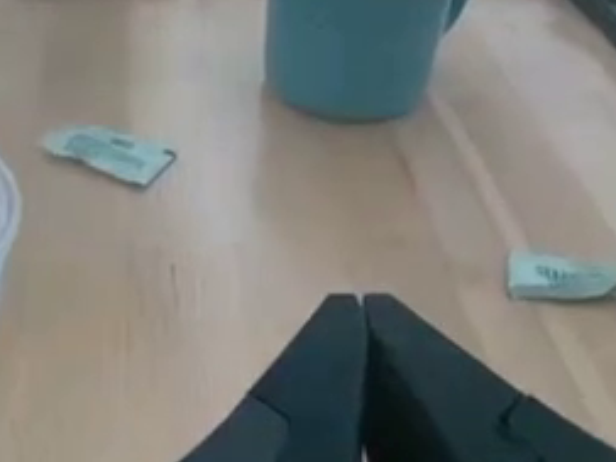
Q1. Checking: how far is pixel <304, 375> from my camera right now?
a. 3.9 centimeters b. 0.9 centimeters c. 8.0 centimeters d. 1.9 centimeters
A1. c. 8.0 centimeters

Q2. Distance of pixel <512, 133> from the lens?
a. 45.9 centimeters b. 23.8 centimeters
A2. a. 45.9 centimeters

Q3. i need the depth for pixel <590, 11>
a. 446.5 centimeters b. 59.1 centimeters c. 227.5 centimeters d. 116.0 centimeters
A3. b. 59.1 centimeters

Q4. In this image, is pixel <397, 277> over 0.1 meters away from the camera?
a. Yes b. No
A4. a. Yes

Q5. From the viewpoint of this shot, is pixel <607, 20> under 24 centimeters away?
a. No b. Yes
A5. a. No

